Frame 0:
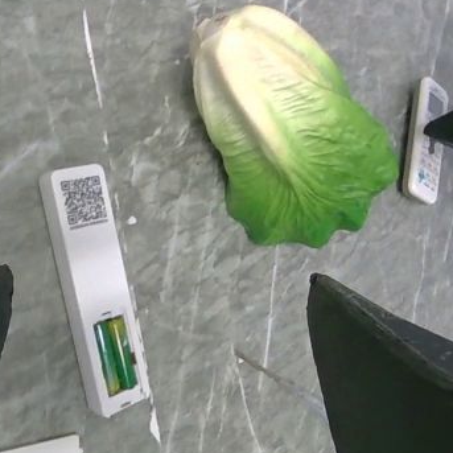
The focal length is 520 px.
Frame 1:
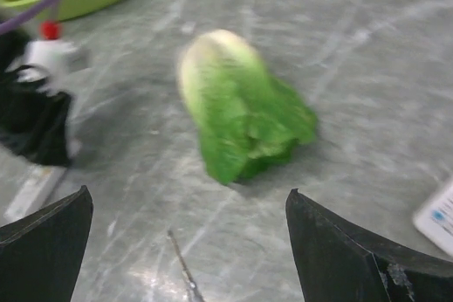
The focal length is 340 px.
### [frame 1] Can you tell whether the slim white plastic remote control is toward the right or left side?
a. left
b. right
b

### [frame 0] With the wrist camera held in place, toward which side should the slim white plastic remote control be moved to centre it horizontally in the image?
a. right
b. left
a

